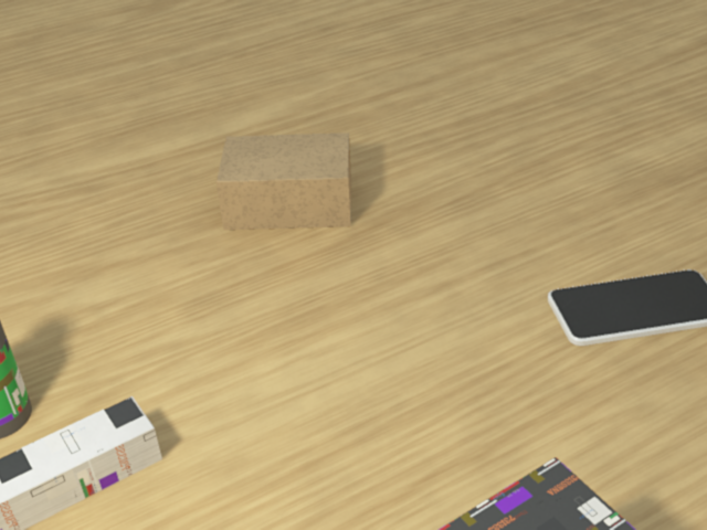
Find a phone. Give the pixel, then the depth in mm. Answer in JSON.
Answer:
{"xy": [636, 307], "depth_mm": 842}

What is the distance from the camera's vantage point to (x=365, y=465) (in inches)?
28.40

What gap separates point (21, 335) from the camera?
2.812ft

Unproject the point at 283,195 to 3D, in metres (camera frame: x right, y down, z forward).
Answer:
(-0.072, -0.071, 0.947)

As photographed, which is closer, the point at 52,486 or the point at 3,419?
the point at 52,486

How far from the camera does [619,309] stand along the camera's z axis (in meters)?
0.841

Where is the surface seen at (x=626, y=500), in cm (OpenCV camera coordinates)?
(20.4, 17.6, 68.6)

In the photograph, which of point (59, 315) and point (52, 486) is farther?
point (59, 315)

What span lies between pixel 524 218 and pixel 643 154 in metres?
0.195

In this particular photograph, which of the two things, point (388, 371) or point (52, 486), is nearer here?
point (52, 486)

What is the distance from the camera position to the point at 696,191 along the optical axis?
0.998 meters

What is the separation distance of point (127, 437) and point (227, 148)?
0.386 meters

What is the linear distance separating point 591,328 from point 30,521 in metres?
0.492

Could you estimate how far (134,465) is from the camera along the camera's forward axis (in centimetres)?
71.8

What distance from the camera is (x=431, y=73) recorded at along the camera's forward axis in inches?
48.84

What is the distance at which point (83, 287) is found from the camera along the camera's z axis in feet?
2.981

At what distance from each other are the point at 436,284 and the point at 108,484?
358 millimetres

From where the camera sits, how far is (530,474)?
1.944ft
